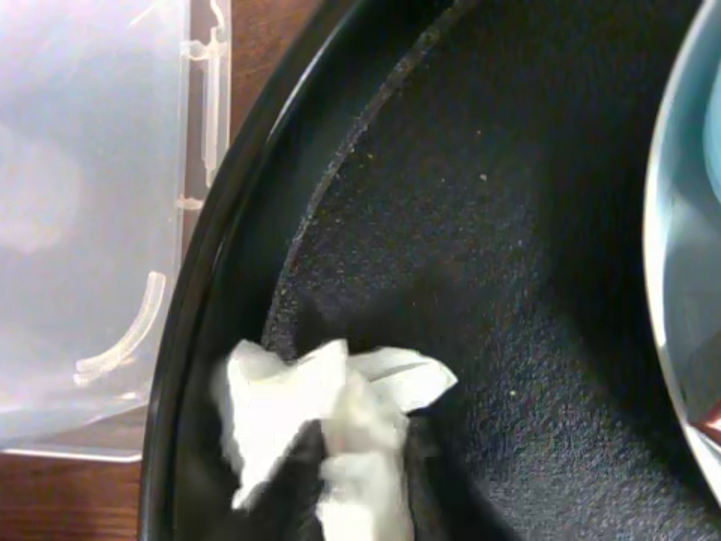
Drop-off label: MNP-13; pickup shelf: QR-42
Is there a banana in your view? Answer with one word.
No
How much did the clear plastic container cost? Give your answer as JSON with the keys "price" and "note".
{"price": null, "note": "I can't tell the price from the photo."}
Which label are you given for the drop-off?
Label MNP-13
distance the round black tray at (520, 256) and the crumpled white tissue at (292, 409)
Looks like 61 mm.
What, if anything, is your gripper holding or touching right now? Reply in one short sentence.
My gripper's dark, blurry fingertips seem to be at a crumpled white tissue.
does the camera sit more than 220 mm from the spot at (343, 179)
No
Let me know the depth of the spot at (102, 423).
It's roughly 145 mm from the lens.
Need to know the nearer one: the spot at (389, 102) or the crumpled white tissue at (292, 409).
That would be the crumpled white tissue at (292, 409).
